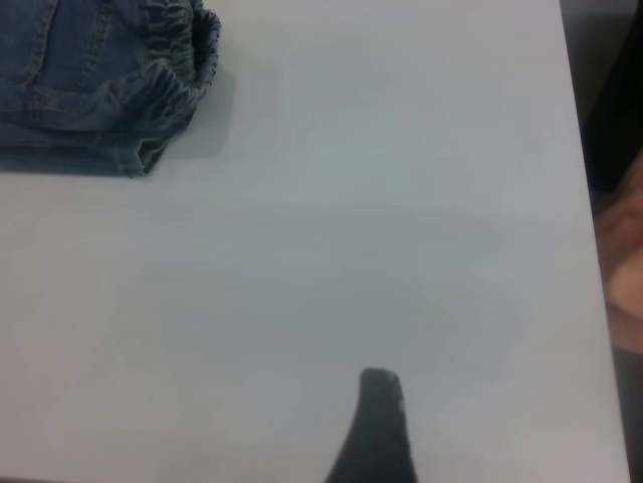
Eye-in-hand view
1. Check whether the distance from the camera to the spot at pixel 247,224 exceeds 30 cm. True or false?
true
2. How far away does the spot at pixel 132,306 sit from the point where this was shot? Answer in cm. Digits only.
43.4
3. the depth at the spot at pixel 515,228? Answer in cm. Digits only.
47.4
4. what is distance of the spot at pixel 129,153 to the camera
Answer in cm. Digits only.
46.3
